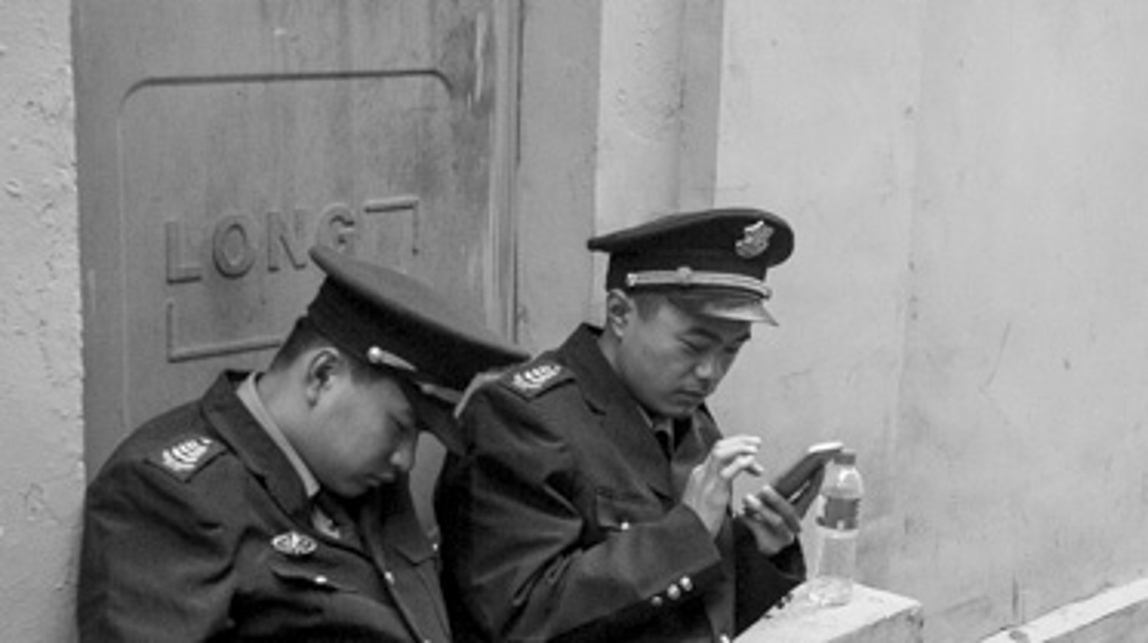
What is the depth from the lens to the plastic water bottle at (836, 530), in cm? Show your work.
Opposite edges: (843, 454), (828, 608)
Actual span across the view: about 33.2 cm
Apparent span = sqrt((843 - 828)^2 + (608 - 454)^2) = 155 px
Focal length: about 2410 px
Distance = focal length * actual span / apparent span = 2410 * 33.2 / 155 = 516.2 cm
